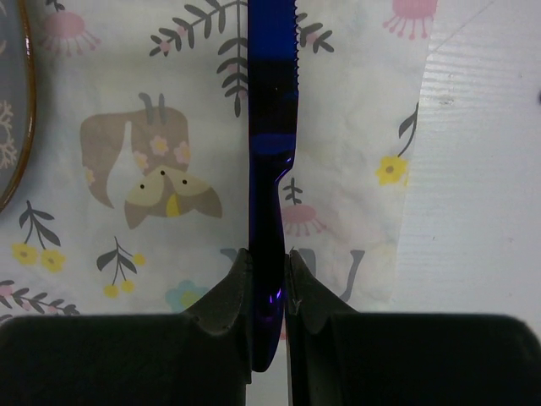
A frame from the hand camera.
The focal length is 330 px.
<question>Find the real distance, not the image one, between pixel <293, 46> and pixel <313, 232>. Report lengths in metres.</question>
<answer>0.083 m.</answer>
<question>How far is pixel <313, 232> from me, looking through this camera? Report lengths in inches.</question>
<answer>6.4 in.</answer>
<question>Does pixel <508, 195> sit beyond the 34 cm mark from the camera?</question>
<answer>No.</answer>
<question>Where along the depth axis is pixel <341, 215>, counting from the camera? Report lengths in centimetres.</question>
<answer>15.8 cm.</answer>
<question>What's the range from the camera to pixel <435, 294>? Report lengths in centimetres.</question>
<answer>17.2 cm.</answer>
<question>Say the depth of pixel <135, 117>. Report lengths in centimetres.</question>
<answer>14.6 cm.</answer>
